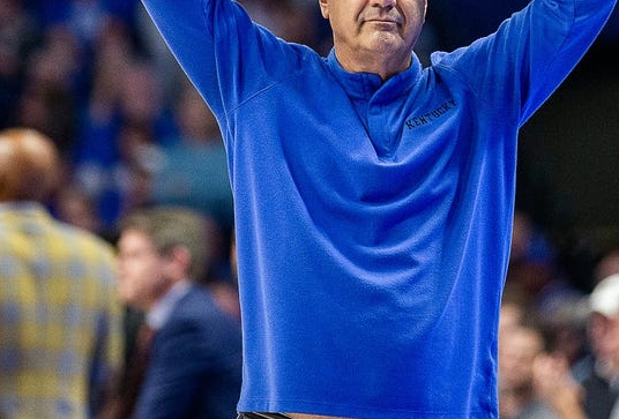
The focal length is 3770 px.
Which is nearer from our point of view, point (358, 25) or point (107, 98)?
point (358, 25)

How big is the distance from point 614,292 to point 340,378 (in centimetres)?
1139

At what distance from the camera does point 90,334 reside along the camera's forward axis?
1143cm

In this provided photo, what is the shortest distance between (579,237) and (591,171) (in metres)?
5.21

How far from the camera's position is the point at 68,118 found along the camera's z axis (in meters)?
21.1

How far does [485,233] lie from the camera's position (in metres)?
6.77

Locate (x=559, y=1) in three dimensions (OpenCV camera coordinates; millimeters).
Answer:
(458, -381, 6931)

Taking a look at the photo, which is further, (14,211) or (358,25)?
(14,211)

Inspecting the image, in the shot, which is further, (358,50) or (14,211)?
(14,211)

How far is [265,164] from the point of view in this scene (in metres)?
6.74

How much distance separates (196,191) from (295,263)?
13594 millimetres

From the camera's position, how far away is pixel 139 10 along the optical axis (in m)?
23.5

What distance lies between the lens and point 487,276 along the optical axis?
675 cm

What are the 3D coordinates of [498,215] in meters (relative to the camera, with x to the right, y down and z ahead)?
(0.34, 0.01, 6.81)

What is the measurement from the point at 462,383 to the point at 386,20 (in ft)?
2.25

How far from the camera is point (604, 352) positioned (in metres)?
15.2

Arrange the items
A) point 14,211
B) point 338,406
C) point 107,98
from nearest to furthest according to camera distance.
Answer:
point 338,406 → point 14,211 → point 107,98

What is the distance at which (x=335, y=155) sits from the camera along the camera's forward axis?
6.67 metres

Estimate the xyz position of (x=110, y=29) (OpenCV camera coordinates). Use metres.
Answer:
(-1.18, -1.07, 22.31)

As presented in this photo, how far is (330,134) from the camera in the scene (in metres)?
6.71

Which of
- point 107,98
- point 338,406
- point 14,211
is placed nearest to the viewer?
point 338,406

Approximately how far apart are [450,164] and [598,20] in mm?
437

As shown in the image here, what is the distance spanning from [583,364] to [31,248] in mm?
7002
